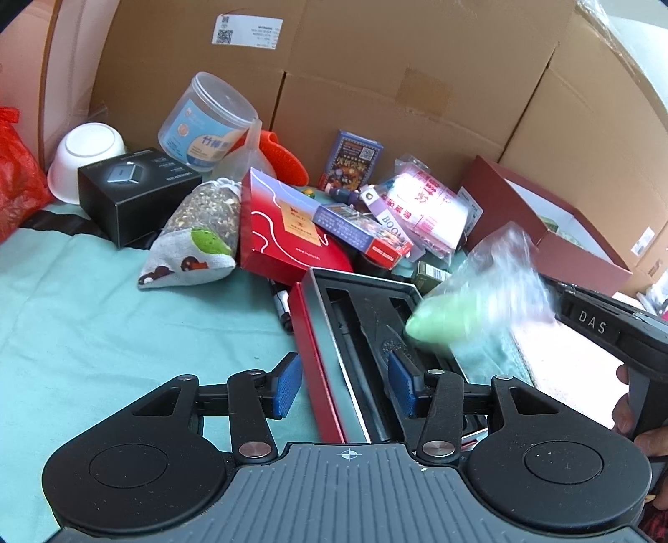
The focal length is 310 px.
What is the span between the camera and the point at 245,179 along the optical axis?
0.922 ft

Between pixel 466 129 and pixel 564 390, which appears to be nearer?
pixel 564 390

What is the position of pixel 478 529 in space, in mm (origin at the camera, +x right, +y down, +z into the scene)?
(22, 41, 36)

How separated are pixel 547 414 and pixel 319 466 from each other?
0.193 ft

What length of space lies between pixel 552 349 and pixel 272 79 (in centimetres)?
46.5

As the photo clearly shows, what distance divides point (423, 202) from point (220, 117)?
0.234m

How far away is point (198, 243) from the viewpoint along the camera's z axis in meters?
0.199

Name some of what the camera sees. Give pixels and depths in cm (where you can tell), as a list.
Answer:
- black box [138, 192]: 21.0 cm
- open red-edged case [329, 334]: 16.4 cm
- seed pouch [196, 242]: 20.0 cm
- clear jar [208, 121]
- red flat box [284, 233]: 24.0 cm

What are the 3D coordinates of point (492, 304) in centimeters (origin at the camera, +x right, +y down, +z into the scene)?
(9.4, 1.4, 18.6)

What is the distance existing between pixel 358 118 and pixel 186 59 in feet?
0.778

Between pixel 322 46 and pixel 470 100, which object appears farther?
pixel 470 100

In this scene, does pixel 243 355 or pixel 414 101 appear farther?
pixel 414 101

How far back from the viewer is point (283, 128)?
0.361m

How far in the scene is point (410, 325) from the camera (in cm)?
20.6

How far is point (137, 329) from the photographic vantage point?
0.177 meters

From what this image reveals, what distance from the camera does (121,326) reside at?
0.172 m

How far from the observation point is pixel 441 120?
37.1 cm

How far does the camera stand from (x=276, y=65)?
0.299 metres
